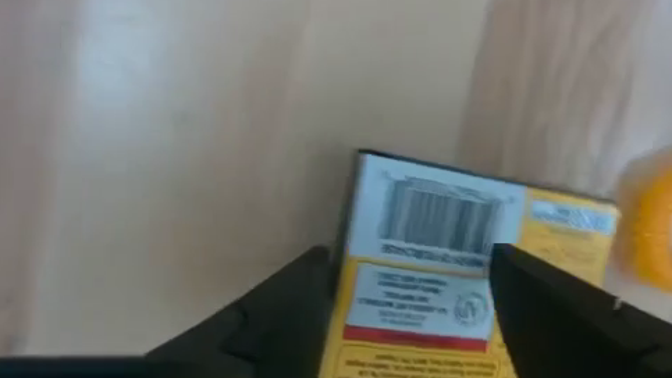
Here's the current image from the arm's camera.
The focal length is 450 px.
Q: Less than 7 inches from the camera: is that where the yellow card packet @ x=448, y=314 is?
A: yes
Q: Less than 7.9 inches from the camera: is that where point x=102, y=136 is?
A: yes
Q: Less than 7 inches from the camera: is that where point x=266, y=20 is?
A: yes
Q: Less than 2 inches from the camera: is that where point x=134, y=10 is?
A: no
Q: Less than 5 inches from the camera: is that where point x=68, y=220 is?
A: yes
